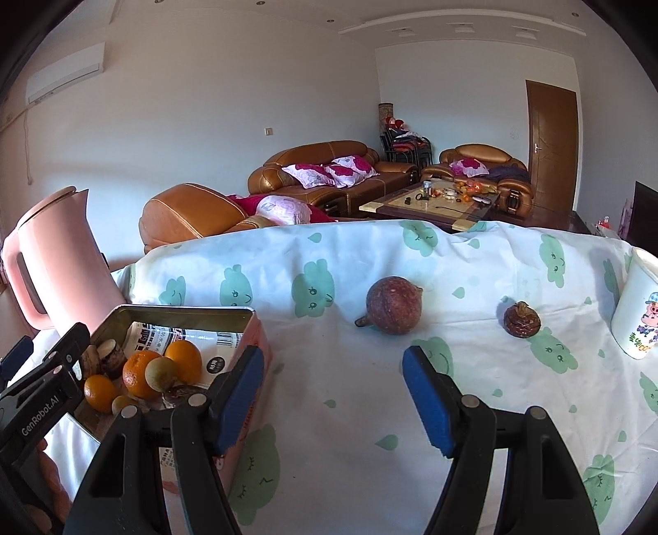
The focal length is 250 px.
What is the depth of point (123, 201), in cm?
149.3
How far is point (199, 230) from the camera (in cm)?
96.8
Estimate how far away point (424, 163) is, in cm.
350.2
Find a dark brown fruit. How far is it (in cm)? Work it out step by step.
Location: (394, 301)
Endpoints: (384, 332), (398, 276)
Apparent span = √((398 - 384)² + (332 - 276)²) = 58 px
Physical span ≈ 4.8 cm
Depth = focal length · physical span / apparent span = 250 · 4.8 / 58 = 20.7 cm
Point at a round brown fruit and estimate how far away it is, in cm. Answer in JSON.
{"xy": [161, 372], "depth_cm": 14.7}
